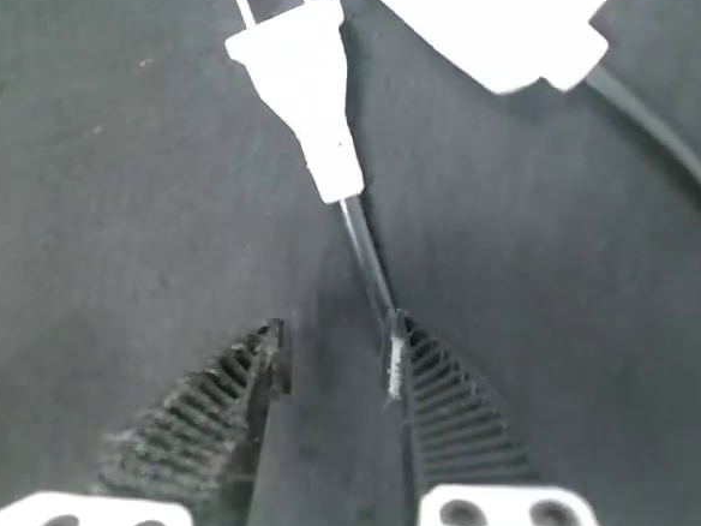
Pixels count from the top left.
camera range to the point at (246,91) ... 4.8 inches
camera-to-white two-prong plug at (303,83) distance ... 4.8 inches
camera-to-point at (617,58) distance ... 4.6 inches
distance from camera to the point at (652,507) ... 5.2 inches
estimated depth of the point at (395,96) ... 4.8 inches
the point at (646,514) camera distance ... 5.2 inches
